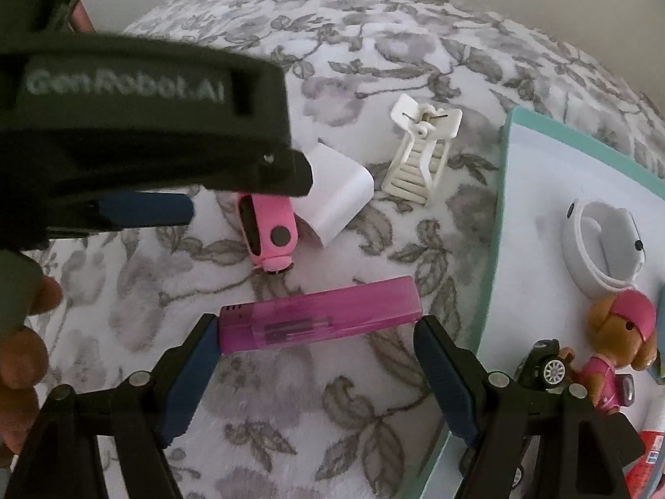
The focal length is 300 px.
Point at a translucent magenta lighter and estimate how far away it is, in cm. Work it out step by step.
Location: (320, 320)
Opposite edges: (314, 293), (322, 340)
Size in pixels = sqrt((322 - 314)**2 + (340 - 293)**2) = 48 px
Real size ~ 1.9 cm
Distance from the camera = focal length * real size / size in pixels = 300 * 1.9 / 48 = 11.9 cm
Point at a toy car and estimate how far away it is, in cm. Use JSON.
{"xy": [544, 364], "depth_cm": 8.6}
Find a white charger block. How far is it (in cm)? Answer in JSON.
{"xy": [340, 197], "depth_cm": 14.4}
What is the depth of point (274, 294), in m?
0.15
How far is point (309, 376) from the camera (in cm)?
13.3
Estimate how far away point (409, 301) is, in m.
0.11
